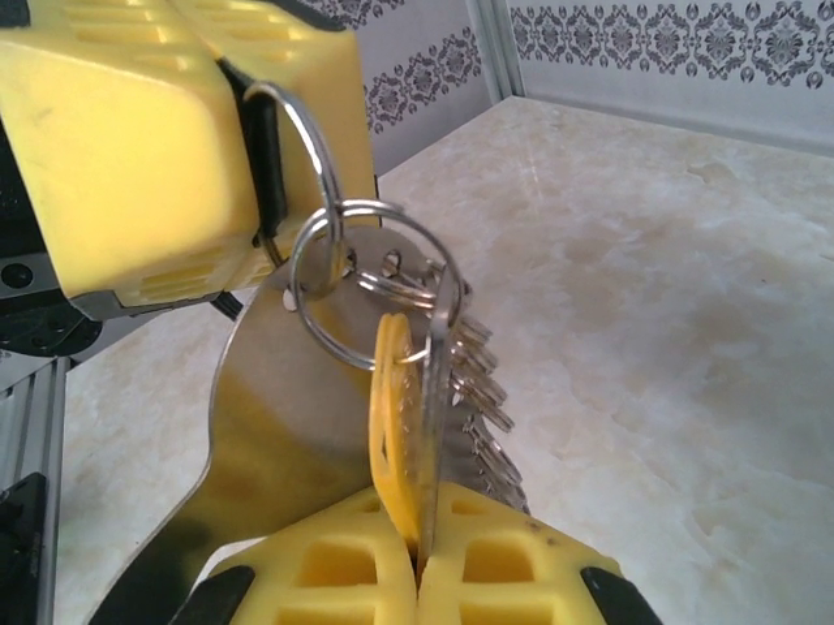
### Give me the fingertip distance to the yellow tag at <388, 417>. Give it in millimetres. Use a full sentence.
The Euclidean distance from the gripper fingertips to the yellow tag at <388, 417> is 38 millimetres.

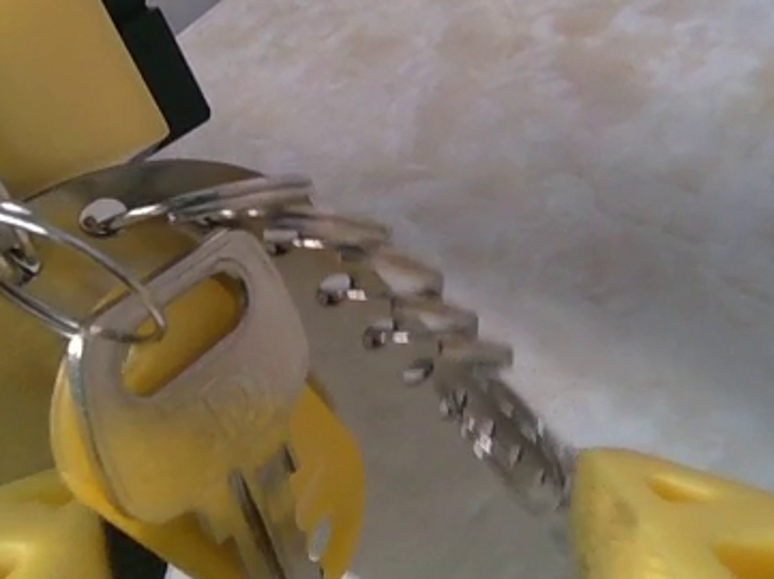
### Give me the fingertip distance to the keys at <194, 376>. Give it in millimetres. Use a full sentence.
The Euclidean distance from the gripper fingertips to the keys at <194, 376> is 32 millimetres.

